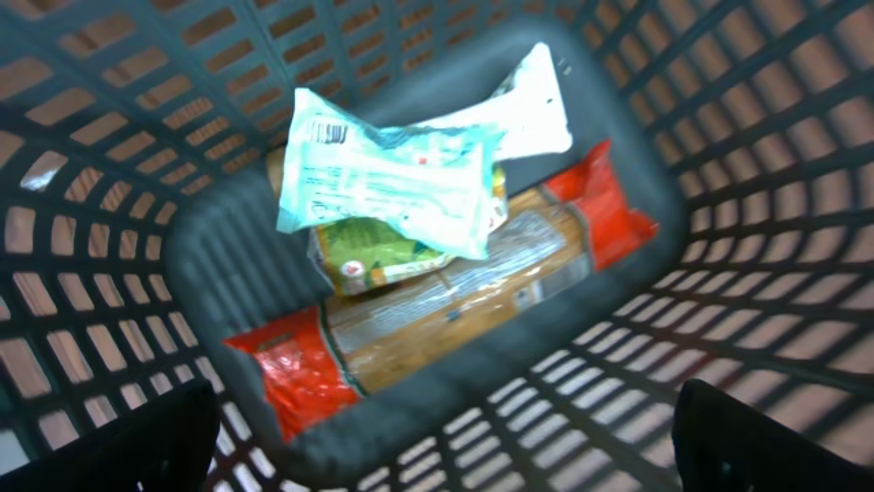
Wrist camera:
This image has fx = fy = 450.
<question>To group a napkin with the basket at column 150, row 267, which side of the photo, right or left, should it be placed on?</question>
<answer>Left.</answer>
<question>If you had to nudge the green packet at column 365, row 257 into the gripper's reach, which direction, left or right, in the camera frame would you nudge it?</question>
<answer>Right.</answer>
